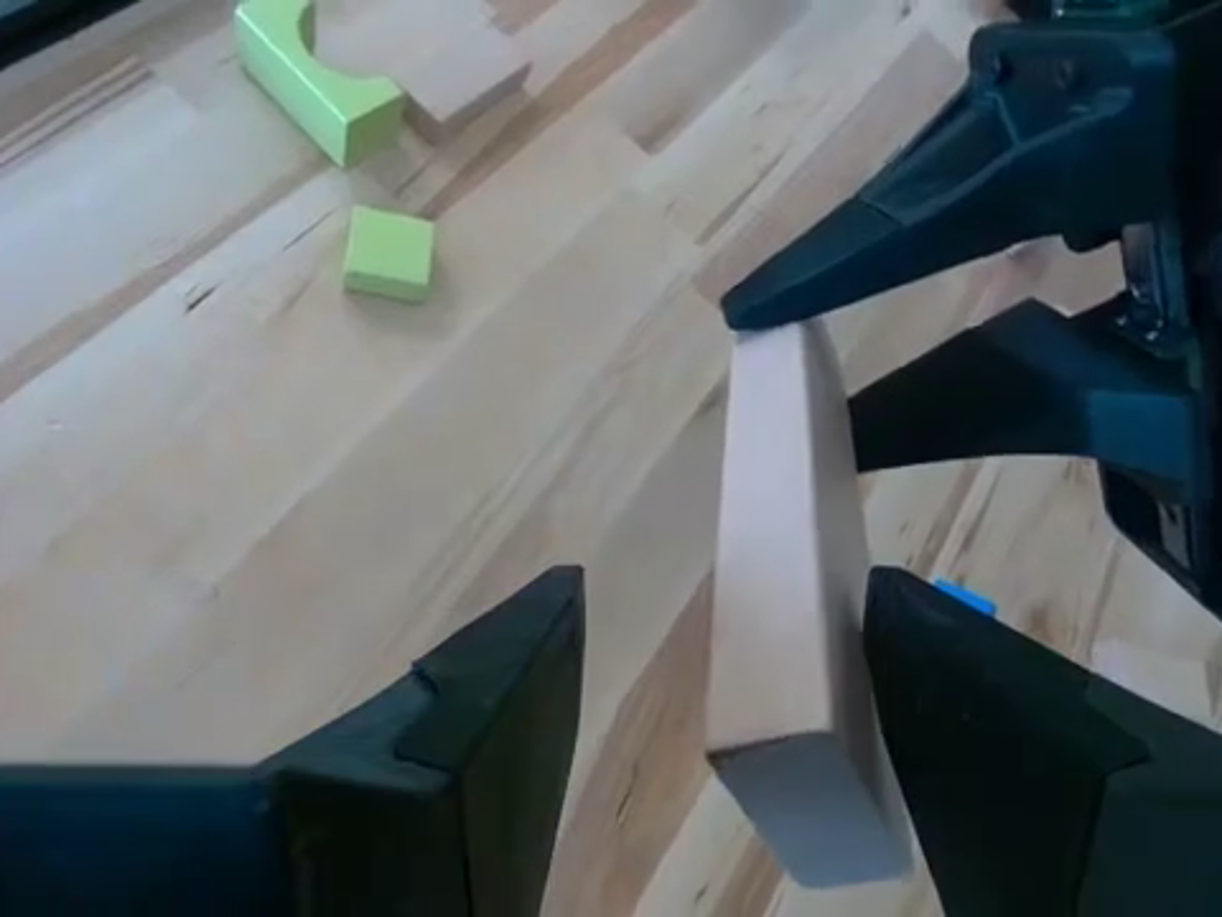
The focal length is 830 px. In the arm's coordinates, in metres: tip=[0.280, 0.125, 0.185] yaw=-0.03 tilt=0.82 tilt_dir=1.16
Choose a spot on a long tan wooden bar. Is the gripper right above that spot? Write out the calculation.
Long tan wooden bar: at (790, 599)
Spot straight below the gripper: (739, 610)
Offset right in the picture ≈ 0.003 m
Offset up in the picture ≈ 0.000 m
Picture right, in the arm's axes = (cos(yaw), sin(yaw)) = (cos(-0.03), sin(-0.03)) = (1.000, -0.030)
Picture up, in the arm's axes = (-sin(yaw), cos(yaw)) = (0.030, 1.000)
Move = offset right × picture right + offset up × picture up = 0.003 × (1.000, -0.030) + 0.000 × (0.030, 1.000) = (0.003, 0.000) m
New position = tip + move = (0.280, 0.125) + (0.003, 0.000) = (0.283, 0.125) m
Length of the move = √(0.003² + 0.000²) = 0.003 m
Lined up (within 0.02 m)? 0.003 < 0.02, so yes
